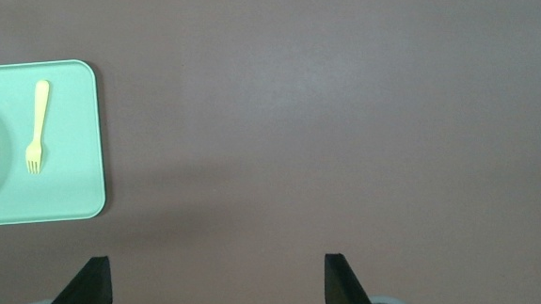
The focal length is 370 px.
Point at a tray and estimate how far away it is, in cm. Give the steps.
Position in the image: (67, 191)
Opposite edges: (11, 65), (23, 222)
Span in pixels = √((23 - 11)² + (222 - 65)²) = 157 px
Real span ≈ 26.7 cm
Distance = focal length × real span / span in pixels = 370 × 26.7 / 157 = 62.9 cm
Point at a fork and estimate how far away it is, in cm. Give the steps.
Position in the image: (42, 88)
Opposite edges: (32, 173), (41, 80)
Span in pixels = √((41 - 32)² + (173 - 80)²) = 93 px
Real span ≈ 15.7 cm
Distance = focal length × real span / span in pixels = 370 × 15.7 / 93 = 62.5 cm
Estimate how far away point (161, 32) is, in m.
0.606
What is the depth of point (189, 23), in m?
0.605
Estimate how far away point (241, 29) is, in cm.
60.6
